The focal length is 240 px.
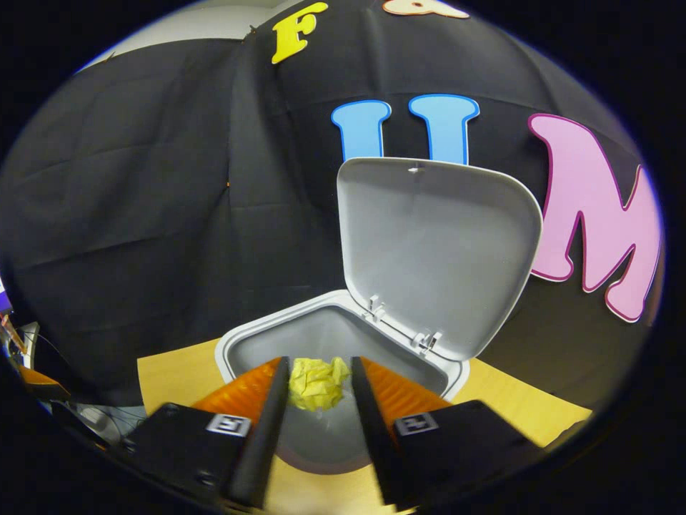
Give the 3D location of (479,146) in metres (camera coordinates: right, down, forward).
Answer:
(0.234, -0.207, 0.283)

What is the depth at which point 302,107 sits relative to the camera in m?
0.444

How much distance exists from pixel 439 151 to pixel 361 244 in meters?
0.261

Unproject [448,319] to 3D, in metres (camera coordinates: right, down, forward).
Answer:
(0.104, 0.066, 0.196)

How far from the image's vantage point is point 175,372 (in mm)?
364

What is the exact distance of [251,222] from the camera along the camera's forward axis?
702 millimetres

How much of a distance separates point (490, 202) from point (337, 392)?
175 mm

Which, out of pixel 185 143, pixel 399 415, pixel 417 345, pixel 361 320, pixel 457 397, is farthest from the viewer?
pixel 185 143

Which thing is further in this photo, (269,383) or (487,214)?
(487,214)

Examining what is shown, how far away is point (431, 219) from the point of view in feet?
0.585

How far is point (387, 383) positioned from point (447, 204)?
0.478 feet

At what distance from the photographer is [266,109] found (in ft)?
1.486

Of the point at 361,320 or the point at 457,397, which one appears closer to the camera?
the point at 361,320

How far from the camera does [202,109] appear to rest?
44.5 centimetres

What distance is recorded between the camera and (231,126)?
0.492m

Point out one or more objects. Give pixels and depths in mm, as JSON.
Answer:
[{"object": "bin", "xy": [325, 335], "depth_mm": 327}, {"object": "yellow crumpled paper", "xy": [316, 382], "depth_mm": 124}]

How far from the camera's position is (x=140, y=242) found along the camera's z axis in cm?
59.9

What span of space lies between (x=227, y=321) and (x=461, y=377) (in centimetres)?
105.3
